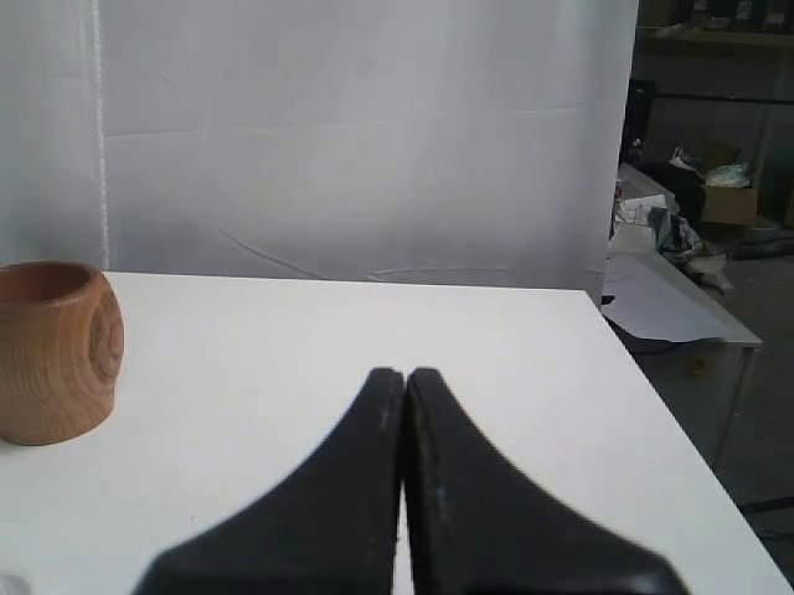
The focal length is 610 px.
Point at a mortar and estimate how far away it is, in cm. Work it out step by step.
Pixel: (56, 351)
Opposite edges: (62, 263), (62, 441)
Apparent size = 441 - 263 = 178 px
Physical size ≈ 13.0 cm
Depth = focal length × physical size / apparent size = 610 × 13.0 / 178 = 44.6 cm
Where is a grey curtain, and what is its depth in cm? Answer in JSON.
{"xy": [361, 138], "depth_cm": 77.4}
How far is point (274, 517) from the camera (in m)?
0.07
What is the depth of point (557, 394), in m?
0.53
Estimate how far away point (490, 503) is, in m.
0.07
